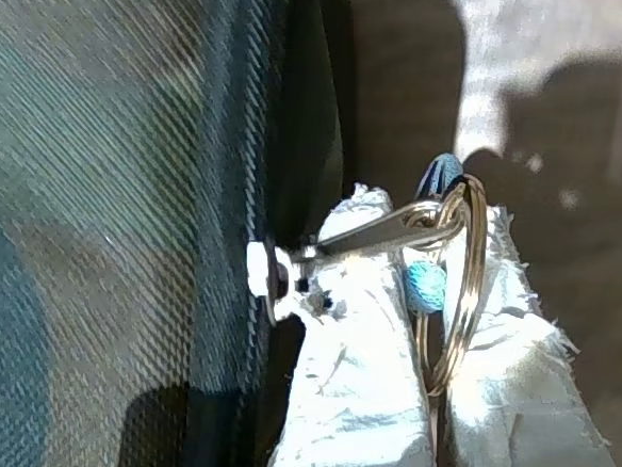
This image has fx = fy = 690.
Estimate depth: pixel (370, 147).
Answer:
~10.1in
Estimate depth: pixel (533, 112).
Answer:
~9.6in
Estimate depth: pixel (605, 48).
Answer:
~9.3in
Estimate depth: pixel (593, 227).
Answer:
~9.6in
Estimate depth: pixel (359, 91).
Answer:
~10.0in
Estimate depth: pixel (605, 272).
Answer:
~9.6in
